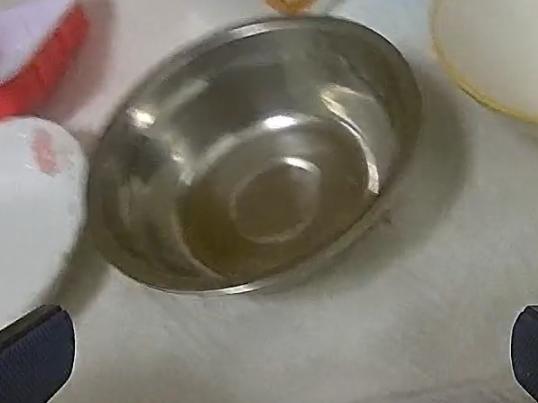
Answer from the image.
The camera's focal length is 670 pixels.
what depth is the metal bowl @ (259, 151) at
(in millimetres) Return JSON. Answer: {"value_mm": 394}
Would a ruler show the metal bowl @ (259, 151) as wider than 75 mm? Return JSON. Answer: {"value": true}
